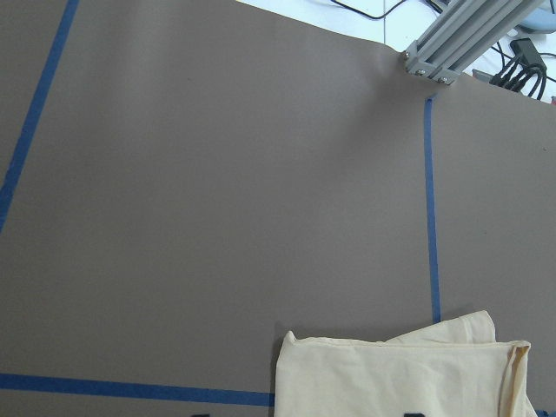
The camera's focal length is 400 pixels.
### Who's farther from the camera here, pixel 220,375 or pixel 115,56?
Pixel 115,56.

